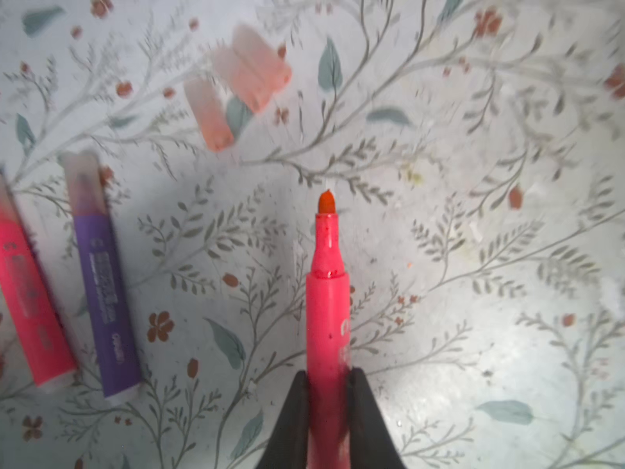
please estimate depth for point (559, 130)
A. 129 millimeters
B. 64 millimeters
A.
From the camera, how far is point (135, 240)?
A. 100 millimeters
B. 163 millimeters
B.
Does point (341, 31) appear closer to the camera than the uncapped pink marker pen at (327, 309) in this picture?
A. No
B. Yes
A.
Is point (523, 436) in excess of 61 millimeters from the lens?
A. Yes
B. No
A.
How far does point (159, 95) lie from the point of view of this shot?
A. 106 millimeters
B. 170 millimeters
B.
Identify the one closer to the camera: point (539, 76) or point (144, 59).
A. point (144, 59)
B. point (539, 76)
B.
